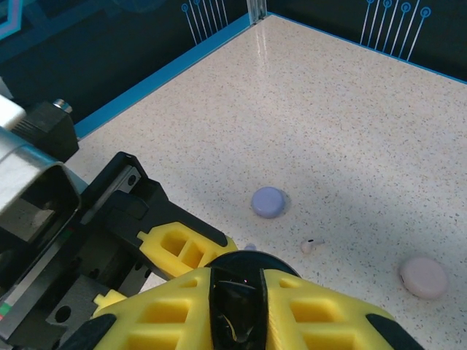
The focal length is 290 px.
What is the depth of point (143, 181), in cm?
16.1
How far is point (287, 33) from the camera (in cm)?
70.2
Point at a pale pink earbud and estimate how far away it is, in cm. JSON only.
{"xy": [310, 247], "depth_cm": 38.8}
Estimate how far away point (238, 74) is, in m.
0.644
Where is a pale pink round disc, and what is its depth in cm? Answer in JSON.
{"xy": [423, 277], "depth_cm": 33.3}
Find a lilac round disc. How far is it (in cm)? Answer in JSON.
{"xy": [268, 202], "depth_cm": 42.6}
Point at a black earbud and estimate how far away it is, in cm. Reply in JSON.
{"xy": [238, 310], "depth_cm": 8.5}
